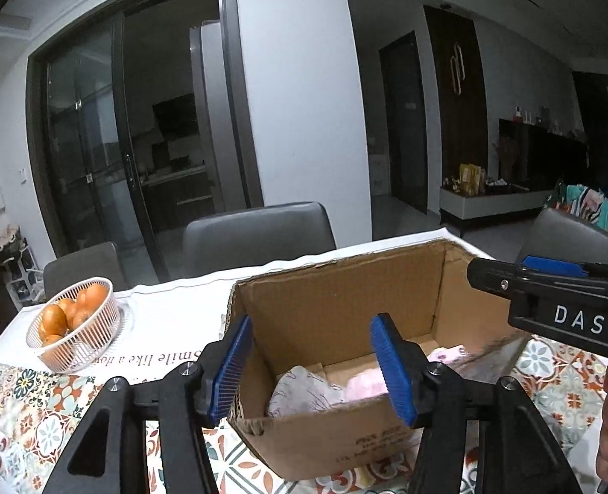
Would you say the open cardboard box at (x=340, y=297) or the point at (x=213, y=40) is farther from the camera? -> The point at (x=213, y=40).
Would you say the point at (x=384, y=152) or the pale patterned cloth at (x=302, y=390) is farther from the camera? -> The point at (x=384, y=152).
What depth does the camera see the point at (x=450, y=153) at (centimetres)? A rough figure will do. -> 212 cm.
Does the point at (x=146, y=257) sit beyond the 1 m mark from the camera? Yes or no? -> Yes.
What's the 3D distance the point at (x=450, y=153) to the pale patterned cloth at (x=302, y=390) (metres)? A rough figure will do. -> 2.57 m.
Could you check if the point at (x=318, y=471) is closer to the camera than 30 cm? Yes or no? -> Yes.
